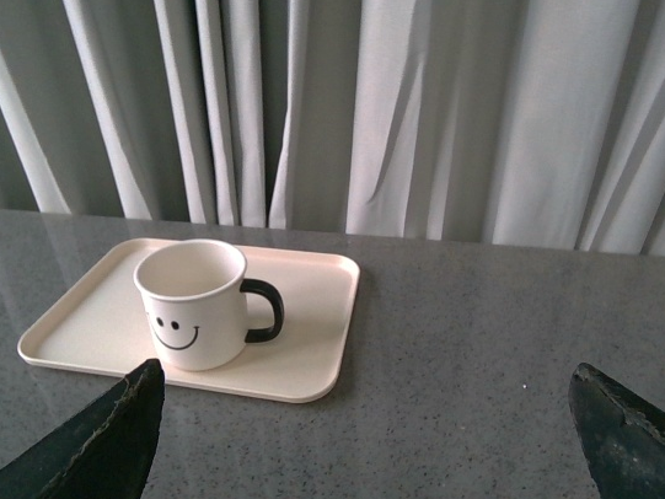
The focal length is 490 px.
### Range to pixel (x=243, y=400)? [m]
0.405m

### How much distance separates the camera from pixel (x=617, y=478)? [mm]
84mm

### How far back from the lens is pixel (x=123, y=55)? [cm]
59.3cm

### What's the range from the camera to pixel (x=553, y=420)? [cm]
38.8cm

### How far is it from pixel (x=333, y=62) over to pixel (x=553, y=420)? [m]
0.426m

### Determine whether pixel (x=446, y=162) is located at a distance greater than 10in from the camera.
yes

